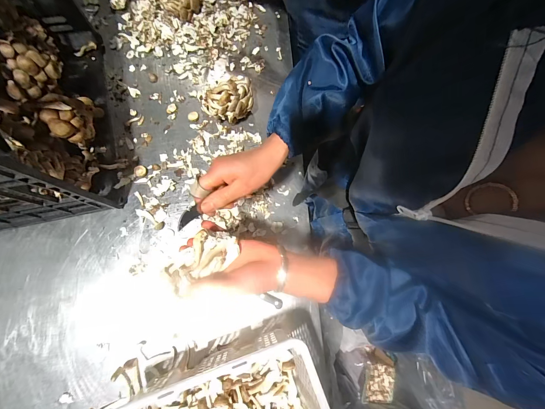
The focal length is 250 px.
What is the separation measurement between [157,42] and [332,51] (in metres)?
0.589

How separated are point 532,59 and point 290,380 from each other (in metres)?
0.635

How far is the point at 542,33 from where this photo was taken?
13.8cm

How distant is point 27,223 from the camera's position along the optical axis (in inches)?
22.79

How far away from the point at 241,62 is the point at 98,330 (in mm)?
758

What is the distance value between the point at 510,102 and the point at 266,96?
620 millimetres

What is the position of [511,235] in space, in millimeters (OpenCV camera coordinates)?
(158, 20, 168)

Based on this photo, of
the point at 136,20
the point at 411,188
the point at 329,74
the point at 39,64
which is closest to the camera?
the point at 411,188

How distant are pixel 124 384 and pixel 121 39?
878 millimetres

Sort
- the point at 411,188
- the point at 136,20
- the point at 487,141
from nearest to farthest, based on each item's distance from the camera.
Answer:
the point at 487,141 < the point at 411,188 < the point at 136,20

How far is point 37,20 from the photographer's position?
620 mm

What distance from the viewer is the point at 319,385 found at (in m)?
0.424

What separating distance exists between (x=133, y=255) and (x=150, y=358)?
228mm

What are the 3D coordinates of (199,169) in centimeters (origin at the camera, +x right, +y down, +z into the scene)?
(-18.7, -9.0, 64.5)

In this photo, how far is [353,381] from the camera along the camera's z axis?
3.116ft

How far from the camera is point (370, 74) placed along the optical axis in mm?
358

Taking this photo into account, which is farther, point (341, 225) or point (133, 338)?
point (133, 338)

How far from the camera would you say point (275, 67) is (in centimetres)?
72.8

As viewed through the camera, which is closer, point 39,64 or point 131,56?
point 39,64

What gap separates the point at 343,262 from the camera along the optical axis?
33.6 cm

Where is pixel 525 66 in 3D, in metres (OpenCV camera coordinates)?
(0.146, -0.079, 0.146)

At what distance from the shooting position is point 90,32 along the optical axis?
67.3cm

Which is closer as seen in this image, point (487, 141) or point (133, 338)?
point (487, 141)
